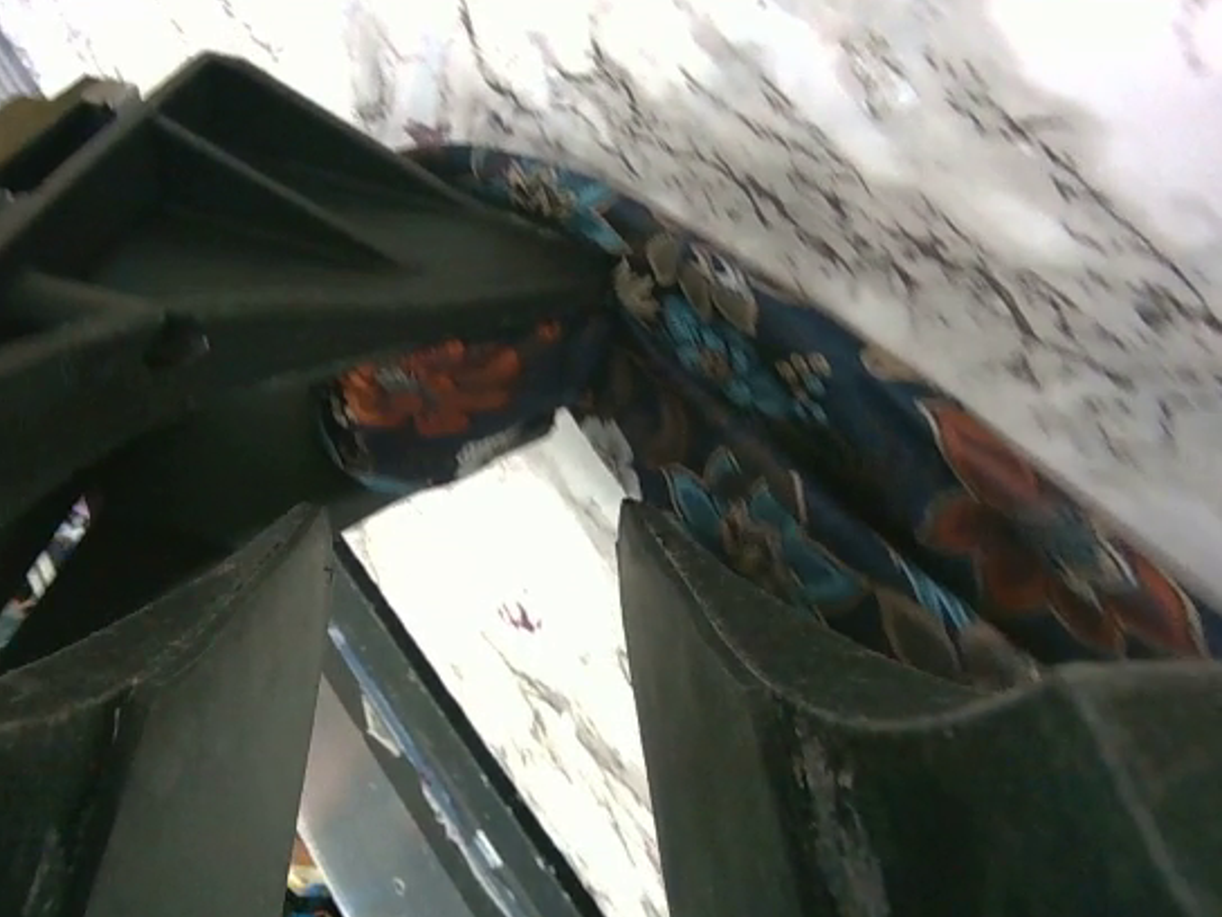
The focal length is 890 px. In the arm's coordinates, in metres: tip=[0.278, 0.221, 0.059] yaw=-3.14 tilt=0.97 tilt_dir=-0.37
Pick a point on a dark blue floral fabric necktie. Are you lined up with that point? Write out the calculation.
Dark blue floral fabric necktie: at (814, 464)
Spot straight below the gripper: (626, 445)
Error right in the picture ≈ 0.035 m
Error up in the picture ≈ 0.013 m (measured in the arm's xy plane; from this camera angle, the point appears below the landing spot)
Picture right, in the arm's axes = (cos(yaw), sin(yaw)) = (cos(-3.14), sin(-3.14)) = (-1.000, -0.002)
Picture up, in the arm's axes = (-sin(yaw), cos(yaw)) = (0.002, -1.000)
Move = error right × picture right + error up × picture up = 0.035 × (-1.000, -0.002) + 0.013 × (0.002, -1.000) = (-0.035, -0.013) m
Target = tip + move = (0.278, 0.221) + (-0.035, -0.013) = (0.243, 0.208) m
Length of the move = √((-0.035)² + (-0.013)²) = 0.037 m
Lined up (within 0.02 m)? 0.037 ≥ 0.02, so no
